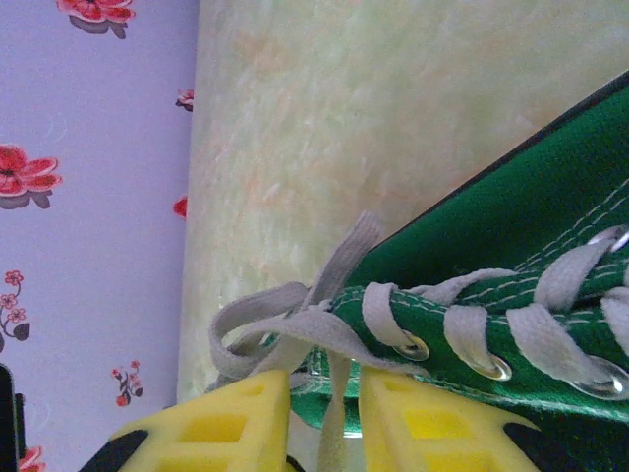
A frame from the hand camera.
> Which lies at a shorter distance from the camera: pixel <185, 36> or pixel <34, 351>?
[1] pixel <34, 351>
[2] pixel <185, 36>
[1]
> What distance separates pixel <241, 149> from the camera?
[1] 13.9 inches
[2] 22.8 inches
[1]
> Which is at less depth: pixel <148, 229> or pixel <395, 408>?
[1] pixel <148, 229>
[2] pixel <395, 408>
[2]
> Pixel <398, 362> vs pixel <584, 278>: is the first one nearer the camera?
[1] Yes
[2] No
[2]
